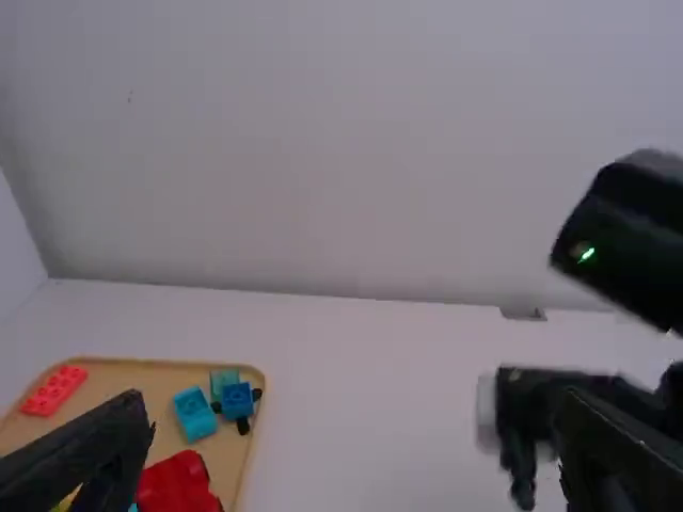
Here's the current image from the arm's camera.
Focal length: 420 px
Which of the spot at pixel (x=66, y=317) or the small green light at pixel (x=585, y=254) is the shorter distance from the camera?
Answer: Looks like the small green light at pixel (x=585, y=254).
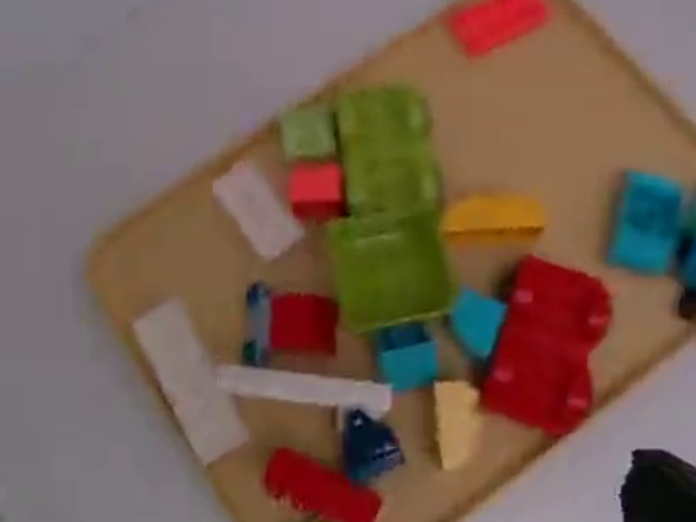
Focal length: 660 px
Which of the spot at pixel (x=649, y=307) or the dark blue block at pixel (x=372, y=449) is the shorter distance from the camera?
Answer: Looks like the dark blue block at pixel (x=372, y=449).
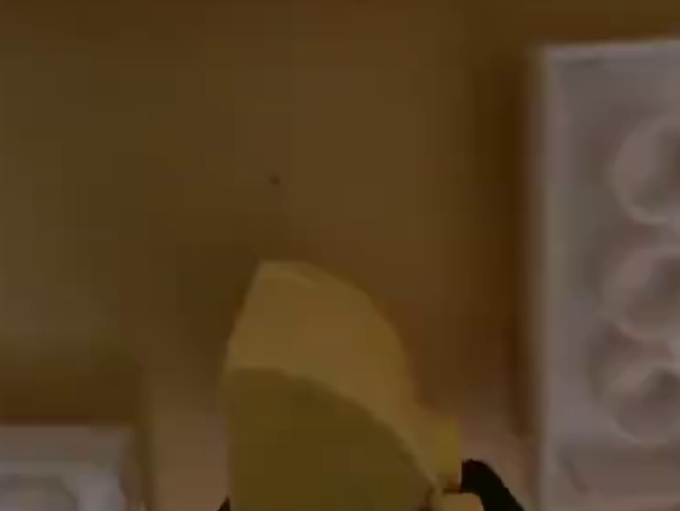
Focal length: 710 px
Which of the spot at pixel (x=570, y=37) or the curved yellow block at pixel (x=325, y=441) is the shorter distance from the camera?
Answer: Looks like the curved yellow block at pixel (x=325, y=441).
